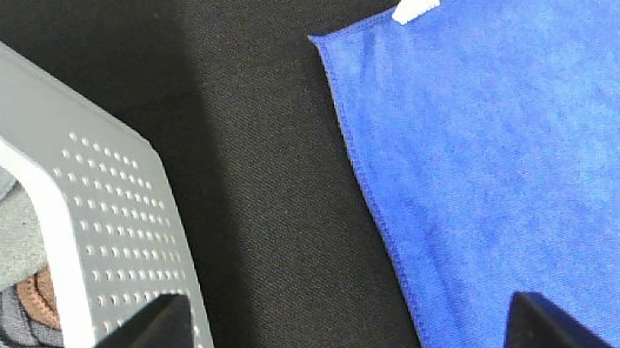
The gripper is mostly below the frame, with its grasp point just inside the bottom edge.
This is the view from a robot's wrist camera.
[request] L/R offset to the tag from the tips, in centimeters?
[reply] 4.8 right
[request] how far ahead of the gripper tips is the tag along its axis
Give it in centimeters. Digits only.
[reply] 28.1
